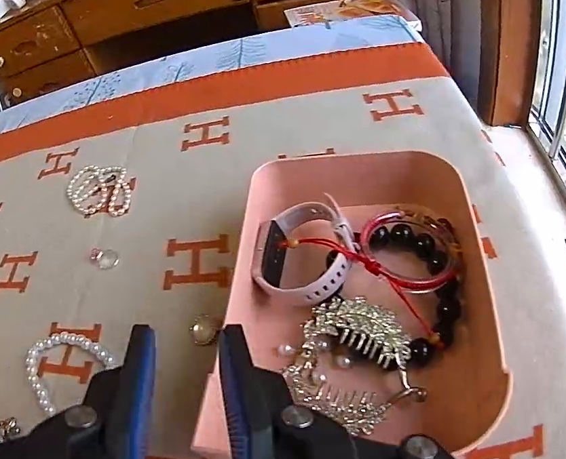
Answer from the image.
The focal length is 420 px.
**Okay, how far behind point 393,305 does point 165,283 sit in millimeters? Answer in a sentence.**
That's about 42 mm.

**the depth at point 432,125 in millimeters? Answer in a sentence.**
That's 327 mm.

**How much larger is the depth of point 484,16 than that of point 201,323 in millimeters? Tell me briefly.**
Roughly 459 mm farther from the camera.

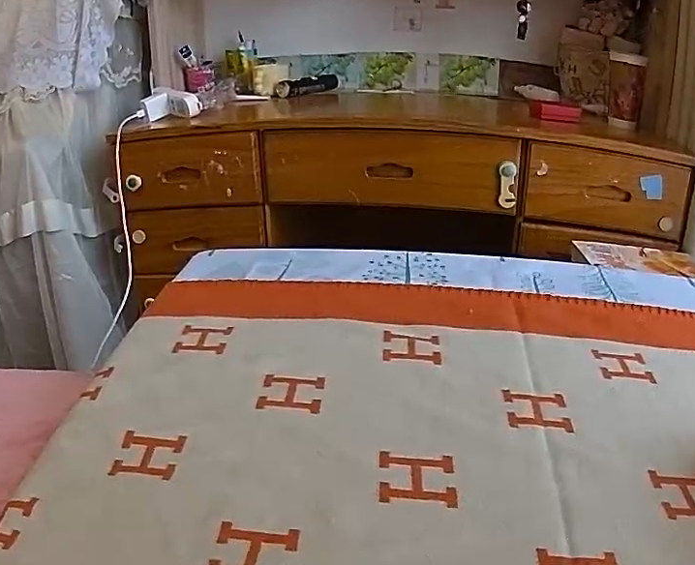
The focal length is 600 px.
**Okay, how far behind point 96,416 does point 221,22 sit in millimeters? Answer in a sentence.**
That's about 1144 mm.

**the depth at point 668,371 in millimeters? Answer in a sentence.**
That's 435 mm.

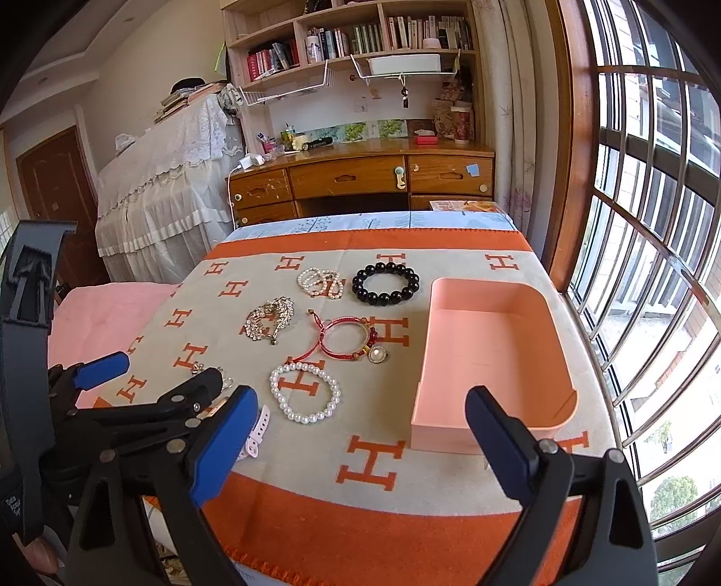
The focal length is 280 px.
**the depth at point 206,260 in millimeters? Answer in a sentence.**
That's 541 mm.

